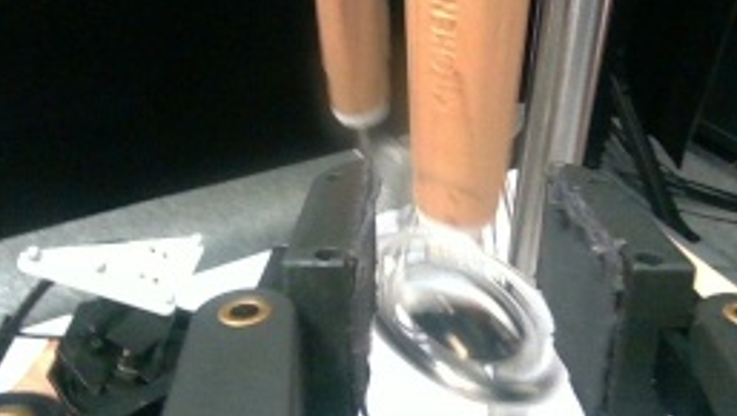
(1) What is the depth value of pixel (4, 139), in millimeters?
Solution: Roughly 1228 mm from the viewpoint.
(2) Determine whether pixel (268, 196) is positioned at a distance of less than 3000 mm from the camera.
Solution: yes
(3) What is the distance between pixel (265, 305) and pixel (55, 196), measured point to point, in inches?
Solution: It comes to 56.4 in.
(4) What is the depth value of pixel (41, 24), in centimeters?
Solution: It's about 112.9 cm away.
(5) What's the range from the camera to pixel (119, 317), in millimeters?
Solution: Around 318 mm.
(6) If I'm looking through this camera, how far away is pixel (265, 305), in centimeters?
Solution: The camera is 7.3 cm from pixel (265, 305).
